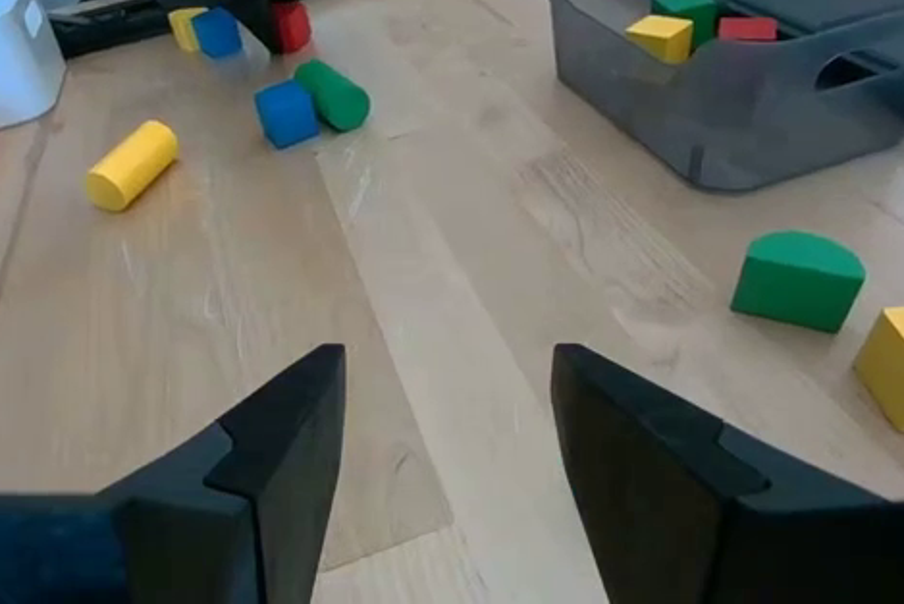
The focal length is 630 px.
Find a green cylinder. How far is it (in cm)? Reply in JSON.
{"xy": [342, 101], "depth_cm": 40.1}
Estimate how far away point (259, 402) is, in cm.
8.0
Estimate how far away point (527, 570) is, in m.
0.19
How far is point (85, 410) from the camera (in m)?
0.27
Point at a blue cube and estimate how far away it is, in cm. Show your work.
Position in the image: (282, 101)
Edge pixels: (277, 86), (298, 142)
Apparent span = √((298 − 277)² + (142 − 86)²) = 60 px
Real span ≈ 3.8 cm
Distance = focal length × real span / apparent span = 630 × 3.8 / 60 = 39.9 cm
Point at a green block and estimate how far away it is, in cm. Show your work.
Position in the image: (800, 276)
Edge pixels: (790, 323), (810, 233)
Apparent span = √((810 − 790)² + (323 − 233)²) = 92 px
Real span ≈ 3.6 cm
Distance = focal length × real span / apparent span = 630 × 3.6 / 92 = 24.7 cm
